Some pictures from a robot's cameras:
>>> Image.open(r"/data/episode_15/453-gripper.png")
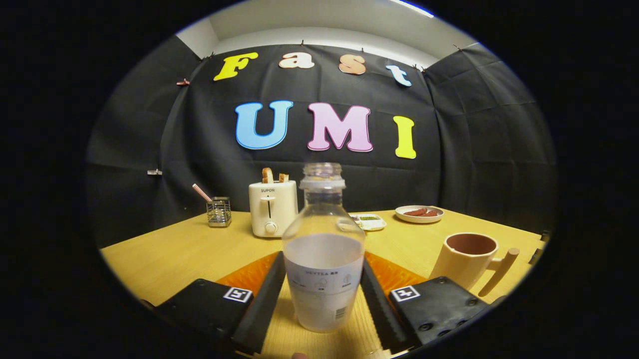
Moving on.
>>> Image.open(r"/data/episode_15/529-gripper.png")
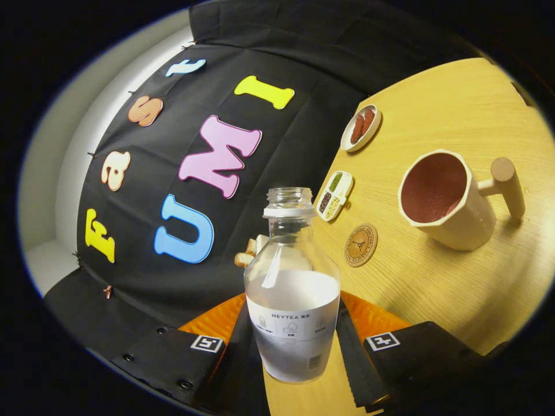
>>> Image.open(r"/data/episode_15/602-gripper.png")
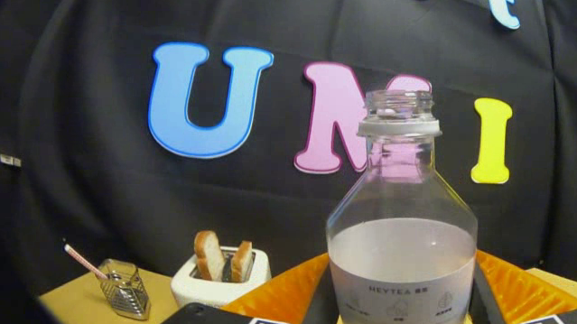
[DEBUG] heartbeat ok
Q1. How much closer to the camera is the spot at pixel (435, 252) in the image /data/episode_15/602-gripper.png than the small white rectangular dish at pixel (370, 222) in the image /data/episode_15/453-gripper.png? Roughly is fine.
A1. 16 inches

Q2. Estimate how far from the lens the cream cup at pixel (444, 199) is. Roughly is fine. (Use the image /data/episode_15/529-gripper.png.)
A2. about 6 inches

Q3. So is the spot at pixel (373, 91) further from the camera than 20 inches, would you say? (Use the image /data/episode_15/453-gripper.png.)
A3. yep

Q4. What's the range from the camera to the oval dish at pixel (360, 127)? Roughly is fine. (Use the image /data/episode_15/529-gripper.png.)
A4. about 22 inches

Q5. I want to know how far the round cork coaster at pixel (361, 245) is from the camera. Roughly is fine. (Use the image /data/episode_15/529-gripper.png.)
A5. about 13 inches

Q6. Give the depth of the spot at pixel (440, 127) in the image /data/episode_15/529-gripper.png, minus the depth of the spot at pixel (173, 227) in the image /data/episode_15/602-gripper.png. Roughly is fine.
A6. -15 inches

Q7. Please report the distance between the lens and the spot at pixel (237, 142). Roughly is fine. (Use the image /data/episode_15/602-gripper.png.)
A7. about 26 inches

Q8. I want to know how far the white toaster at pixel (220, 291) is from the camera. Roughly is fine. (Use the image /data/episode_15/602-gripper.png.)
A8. about 12 inches

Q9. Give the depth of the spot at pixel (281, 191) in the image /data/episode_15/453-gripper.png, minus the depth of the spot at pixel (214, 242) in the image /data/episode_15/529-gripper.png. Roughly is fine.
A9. -15 inches

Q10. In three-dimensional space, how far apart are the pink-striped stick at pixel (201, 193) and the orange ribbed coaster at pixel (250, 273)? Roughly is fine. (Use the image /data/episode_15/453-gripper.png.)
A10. about 17 inches

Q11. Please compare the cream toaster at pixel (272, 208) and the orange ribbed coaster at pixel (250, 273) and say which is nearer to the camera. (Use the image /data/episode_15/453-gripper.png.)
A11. the orange ribbed coaster

